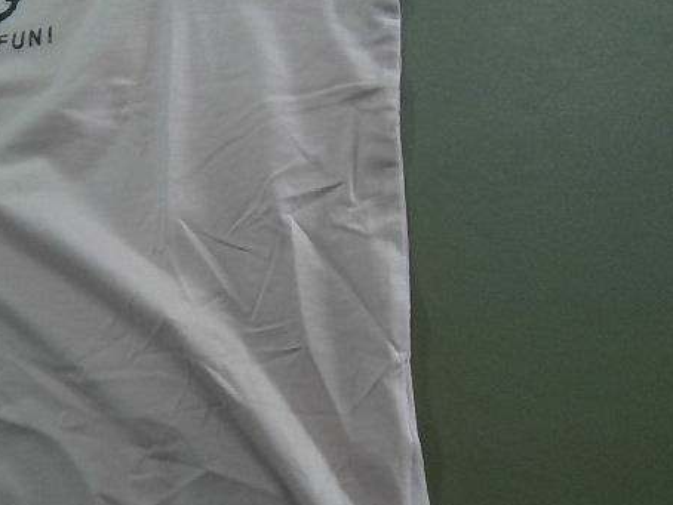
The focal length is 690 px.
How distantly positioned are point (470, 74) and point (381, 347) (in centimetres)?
12.4

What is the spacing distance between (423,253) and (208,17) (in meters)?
0.159

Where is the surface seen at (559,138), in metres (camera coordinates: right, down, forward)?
(0.091, -0.047, 0.279)

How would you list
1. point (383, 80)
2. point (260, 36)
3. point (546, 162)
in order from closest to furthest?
point (546, 162), point (383, 80), point (260, 36)

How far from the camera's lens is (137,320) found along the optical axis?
0.305 m

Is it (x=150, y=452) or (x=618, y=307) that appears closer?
(x=618, y=307)

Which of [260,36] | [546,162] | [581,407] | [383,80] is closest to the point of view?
[581,407]

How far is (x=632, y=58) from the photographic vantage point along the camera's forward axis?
279 millimetres

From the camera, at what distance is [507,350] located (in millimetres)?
264

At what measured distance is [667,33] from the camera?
0.277 metres

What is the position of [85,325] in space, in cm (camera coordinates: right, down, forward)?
(-11.3, 3.3, 31.1)

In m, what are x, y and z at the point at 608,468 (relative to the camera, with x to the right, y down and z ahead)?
(0.098, 0.078, 0.245)

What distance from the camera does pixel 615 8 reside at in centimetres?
28.6

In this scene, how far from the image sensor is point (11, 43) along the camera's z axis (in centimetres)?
36.3

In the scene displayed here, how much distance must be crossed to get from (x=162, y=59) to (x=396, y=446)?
0.695 feet

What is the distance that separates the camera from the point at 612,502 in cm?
24.2

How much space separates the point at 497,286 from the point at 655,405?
0.071m

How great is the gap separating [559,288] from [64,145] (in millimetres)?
240

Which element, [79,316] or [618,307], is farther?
[79,316]

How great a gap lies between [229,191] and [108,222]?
60 millimetres

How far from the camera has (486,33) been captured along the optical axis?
0.298 meters

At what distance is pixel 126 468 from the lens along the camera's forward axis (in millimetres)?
291

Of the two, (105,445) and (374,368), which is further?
(105,445)
